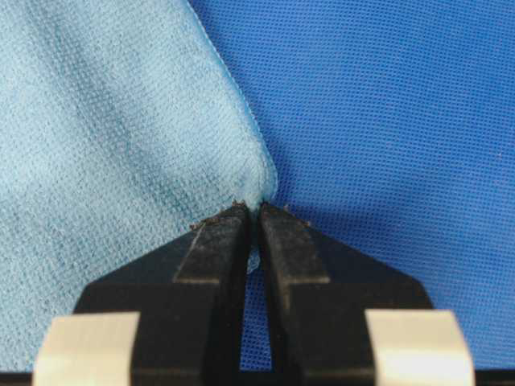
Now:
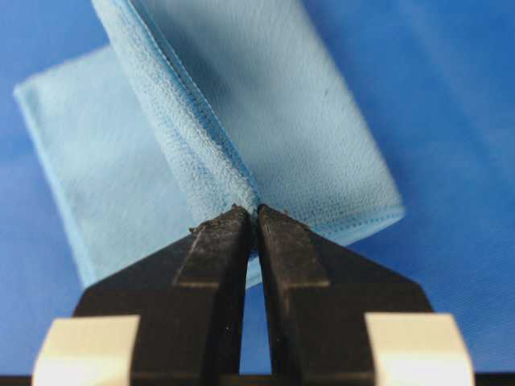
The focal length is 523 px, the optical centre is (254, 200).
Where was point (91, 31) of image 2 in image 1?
out of view
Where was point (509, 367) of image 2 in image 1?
out of view
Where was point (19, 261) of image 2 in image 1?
out of view
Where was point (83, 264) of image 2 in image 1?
out of view
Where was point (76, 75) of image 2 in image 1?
out of view
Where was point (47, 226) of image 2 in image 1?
out of view
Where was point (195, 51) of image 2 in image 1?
out of view
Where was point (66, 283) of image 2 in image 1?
out of view
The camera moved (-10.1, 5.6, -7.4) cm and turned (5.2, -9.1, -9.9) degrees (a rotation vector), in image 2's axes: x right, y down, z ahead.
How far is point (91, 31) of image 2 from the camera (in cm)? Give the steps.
Same point in image 1: out of view, so can't triangulate
Depth by eye ≈ 27.8 cm
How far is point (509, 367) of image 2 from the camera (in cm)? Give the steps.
Same point in image 1: out of view, so can't triangulate
Depth by eye ≈ 21.8 cm
